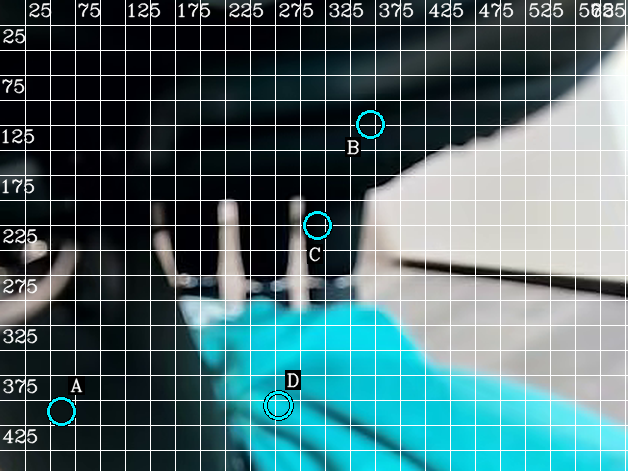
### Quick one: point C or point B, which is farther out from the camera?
point C

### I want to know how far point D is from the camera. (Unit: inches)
4 inches

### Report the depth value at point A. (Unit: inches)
2 inches

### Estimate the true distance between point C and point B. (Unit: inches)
2 inches

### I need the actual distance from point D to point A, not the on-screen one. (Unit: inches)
2 inches

